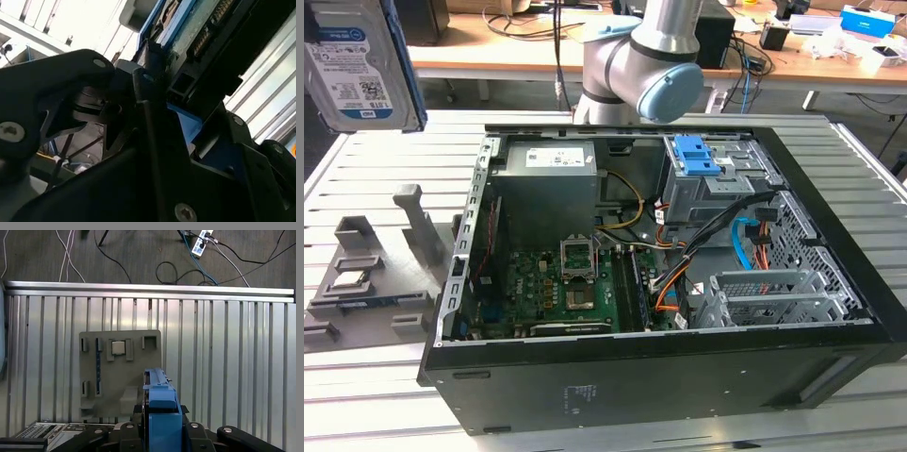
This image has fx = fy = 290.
If I drew a straight line from the surface at 241,66 to the surface at 222,118, how long would it be? A rough figure will do.
about 3 cm
Could you estimate how far the surface at 79,159 is from the camera? A rough figure will do.
about 182 cm
At what distance from the camera does the surface at 222,118 appear? A rough figure will do.
about 13 cm
Compute the norm of the vector from the surface at 79,159 to the surface at 170,24. A rough figure will do.
about 175 cm
